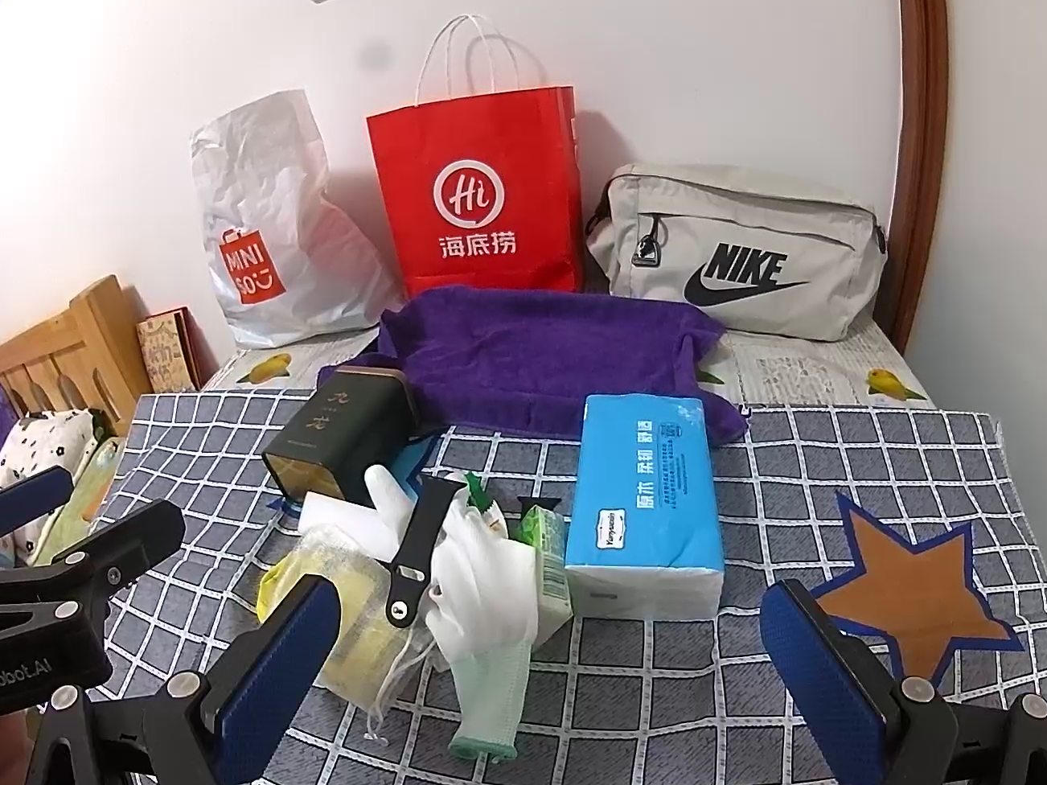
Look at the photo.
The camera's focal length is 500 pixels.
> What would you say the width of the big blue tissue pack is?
about 8.4 centimeters
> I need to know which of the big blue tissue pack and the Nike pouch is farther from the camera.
the Nike pouch
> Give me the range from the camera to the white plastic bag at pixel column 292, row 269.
about 50.8 centimeters
